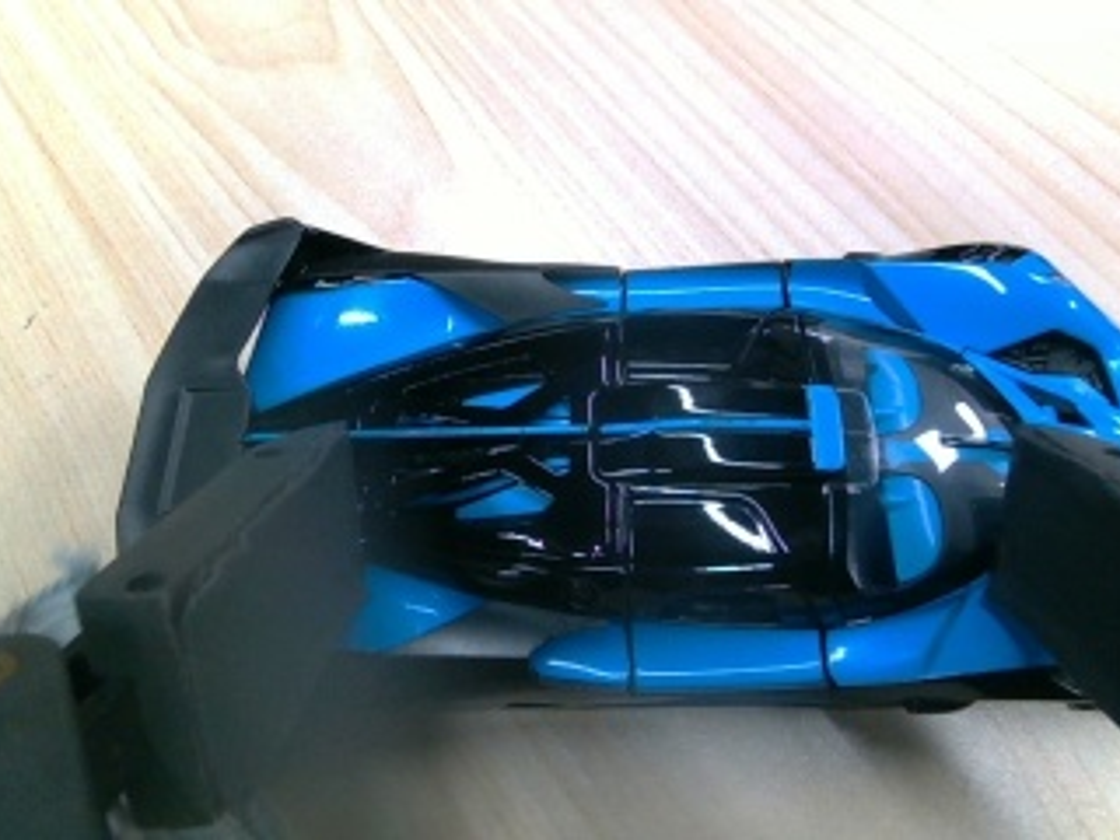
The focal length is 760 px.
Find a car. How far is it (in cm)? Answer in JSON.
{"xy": [684, 453], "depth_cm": 9.4}
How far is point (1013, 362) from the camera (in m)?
0.113
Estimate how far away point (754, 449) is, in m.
0.094
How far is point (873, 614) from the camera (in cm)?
9.7
